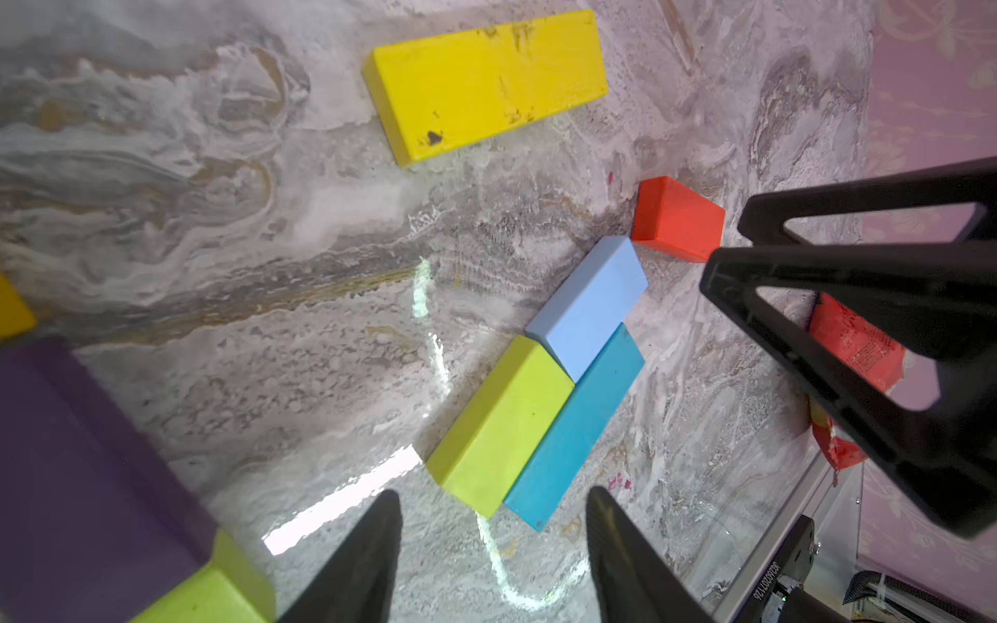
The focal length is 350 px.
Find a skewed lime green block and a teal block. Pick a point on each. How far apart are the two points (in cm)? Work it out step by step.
Skewed lime green block: at (475, 463), depth ≈ 12.7 cm
Teal block: at (597, 396), depth ≈ 16.1 cm
Difference across the image ≈ 5.6 cm
Depth difference = 16.1 - 12.7 = 3.4 cm
Total distance = √(difference across the image² + depth difference²) = √(5.6² + 3.4²) = 6.6 cm
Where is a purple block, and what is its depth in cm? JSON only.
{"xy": [105, 528], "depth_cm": 7.6}
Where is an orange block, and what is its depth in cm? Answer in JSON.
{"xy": [676, 221], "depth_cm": 17.4}
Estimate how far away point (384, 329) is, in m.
0.118
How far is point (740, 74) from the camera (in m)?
0.215
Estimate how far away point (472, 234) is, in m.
0.132
